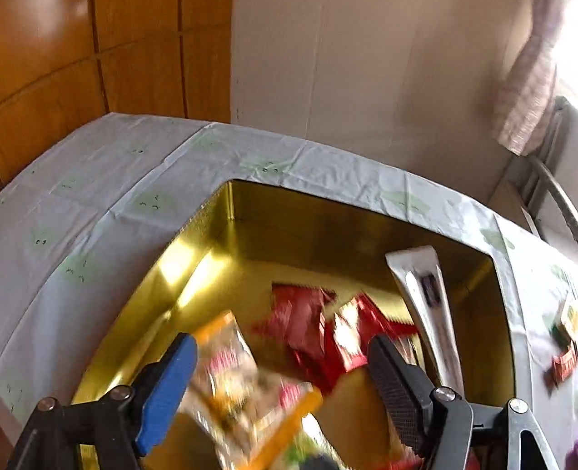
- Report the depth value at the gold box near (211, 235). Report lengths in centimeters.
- ~25.8 cm.
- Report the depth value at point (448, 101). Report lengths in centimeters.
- ~96.3 cm.
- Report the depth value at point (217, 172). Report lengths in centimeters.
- ~36.1 cm.
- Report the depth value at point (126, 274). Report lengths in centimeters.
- ~23.6 cm.
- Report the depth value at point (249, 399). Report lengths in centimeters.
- ~14.1 cm.
